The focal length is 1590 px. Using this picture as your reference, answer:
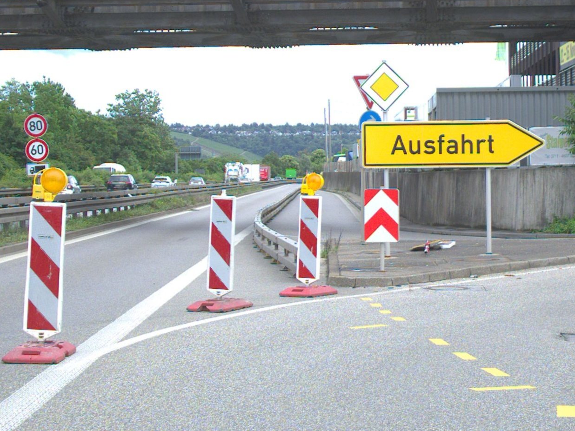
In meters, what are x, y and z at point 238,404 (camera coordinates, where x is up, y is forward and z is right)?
(-1.25, 10.67, -0.33)

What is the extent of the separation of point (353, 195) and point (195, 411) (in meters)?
9.82

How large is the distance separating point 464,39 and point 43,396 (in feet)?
125

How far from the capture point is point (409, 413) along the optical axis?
1040cm

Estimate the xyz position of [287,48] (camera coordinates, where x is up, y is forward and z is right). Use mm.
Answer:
(5089, 48861, -1)

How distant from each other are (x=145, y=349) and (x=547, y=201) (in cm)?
2841

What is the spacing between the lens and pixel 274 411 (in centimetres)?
1046

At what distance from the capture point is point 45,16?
144ft

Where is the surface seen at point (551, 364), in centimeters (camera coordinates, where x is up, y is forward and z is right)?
(-122, 1309, 217)

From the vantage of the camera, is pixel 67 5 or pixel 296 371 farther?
pixel 67 5

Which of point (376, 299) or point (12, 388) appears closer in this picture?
point (12, 388)

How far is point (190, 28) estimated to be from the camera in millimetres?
43316

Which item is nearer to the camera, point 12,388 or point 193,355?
point 12,388

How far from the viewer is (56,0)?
4113cm

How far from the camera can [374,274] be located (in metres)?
22.4

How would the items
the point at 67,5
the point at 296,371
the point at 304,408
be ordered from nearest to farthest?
1. the point at 304,408
2. the point at 296,371
3. the point at 67,5

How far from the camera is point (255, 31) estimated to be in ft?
143

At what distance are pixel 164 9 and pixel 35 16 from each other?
12.6ft

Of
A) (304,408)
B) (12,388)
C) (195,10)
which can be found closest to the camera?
(304,408)

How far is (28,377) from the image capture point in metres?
12.1

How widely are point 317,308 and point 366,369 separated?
555 cm

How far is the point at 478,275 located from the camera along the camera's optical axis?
23150 millimetres

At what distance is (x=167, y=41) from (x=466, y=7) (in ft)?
32.9
